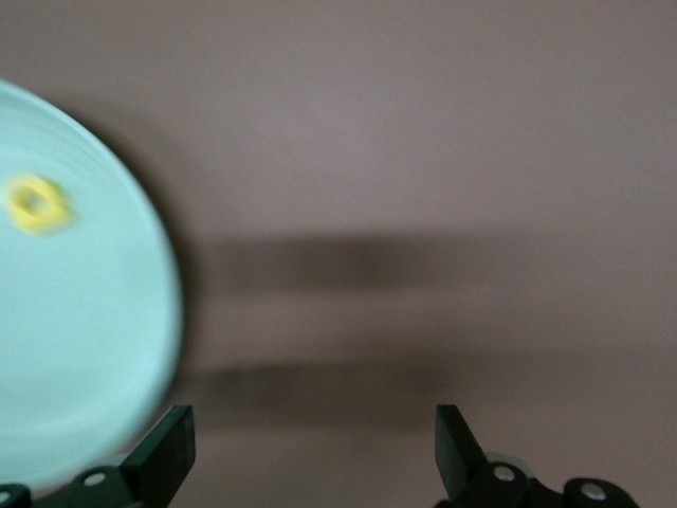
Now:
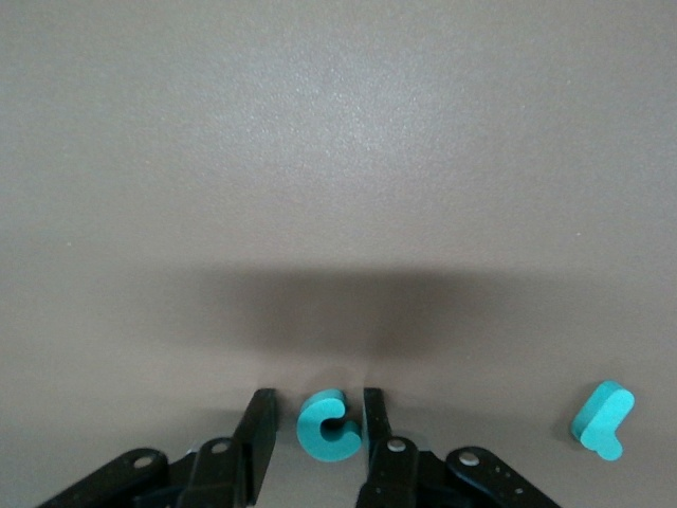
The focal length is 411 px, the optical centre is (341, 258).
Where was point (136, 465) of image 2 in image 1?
on the gripper
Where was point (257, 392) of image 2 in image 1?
on the gripper
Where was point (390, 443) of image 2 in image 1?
on the gripper
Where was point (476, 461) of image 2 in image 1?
on the gripper
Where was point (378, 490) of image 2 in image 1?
on the gripper
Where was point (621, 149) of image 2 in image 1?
out of view
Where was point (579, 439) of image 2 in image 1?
out of view
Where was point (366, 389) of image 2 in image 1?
on the gripper
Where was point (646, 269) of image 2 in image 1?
out of view
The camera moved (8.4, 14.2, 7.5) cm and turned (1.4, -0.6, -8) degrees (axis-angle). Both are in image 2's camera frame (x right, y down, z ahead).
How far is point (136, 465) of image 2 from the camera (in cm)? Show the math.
Same point in image 1: it moves with the camera, so can't triangulate
Estimated depth ≈ 10.6 cm
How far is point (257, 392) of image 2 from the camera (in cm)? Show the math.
Same point in image 1: it moves with the camera, so can't triangulate
Estimated depth ≈ 15.5 cm
